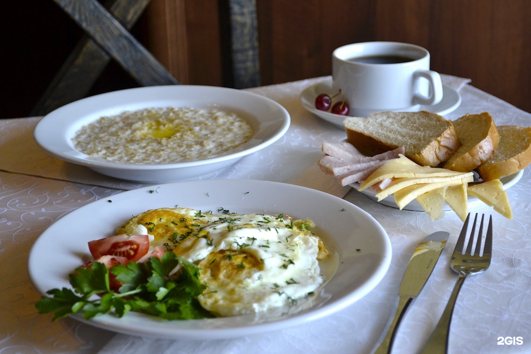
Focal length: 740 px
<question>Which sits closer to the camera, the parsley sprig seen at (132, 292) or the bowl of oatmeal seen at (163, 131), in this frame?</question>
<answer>The parsley sprig.</answer>
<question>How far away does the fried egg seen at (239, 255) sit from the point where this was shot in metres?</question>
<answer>0.461 meters.</answer>
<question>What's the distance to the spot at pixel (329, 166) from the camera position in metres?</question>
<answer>0.596 meters.</answer>
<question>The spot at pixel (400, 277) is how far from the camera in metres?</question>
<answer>0.500 meters.</answer>
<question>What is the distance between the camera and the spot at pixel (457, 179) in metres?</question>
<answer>0.555 meters.</answer>
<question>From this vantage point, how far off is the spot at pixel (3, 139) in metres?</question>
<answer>0.745 meters.</answer>
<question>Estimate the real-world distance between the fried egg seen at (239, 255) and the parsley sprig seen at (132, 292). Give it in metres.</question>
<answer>0.069 meters.</answer>
